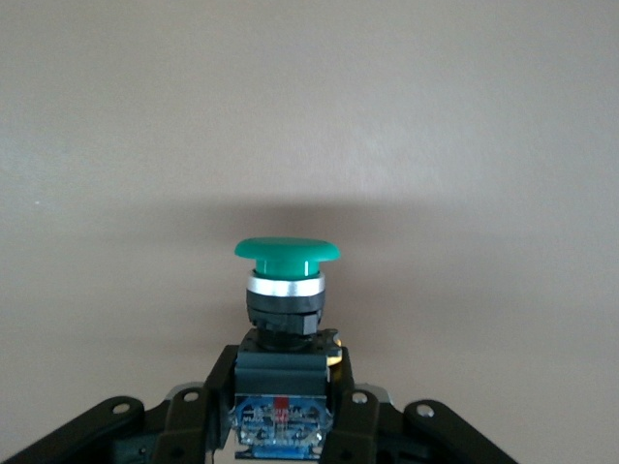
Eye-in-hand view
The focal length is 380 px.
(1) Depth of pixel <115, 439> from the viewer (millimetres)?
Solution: 100 mm
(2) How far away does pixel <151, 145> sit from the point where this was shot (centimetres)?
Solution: 25.9 cm
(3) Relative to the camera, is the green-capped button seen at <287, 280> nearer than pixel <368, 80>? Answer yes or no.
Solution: Yes
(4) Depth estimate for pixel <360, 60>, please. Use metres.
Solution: 0.240 m
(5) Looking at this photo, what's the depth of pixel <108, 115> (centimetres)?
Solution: 25.9 cm
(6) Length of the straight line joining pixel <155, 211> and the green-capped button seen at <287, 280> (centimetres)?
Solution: 16.7 cm
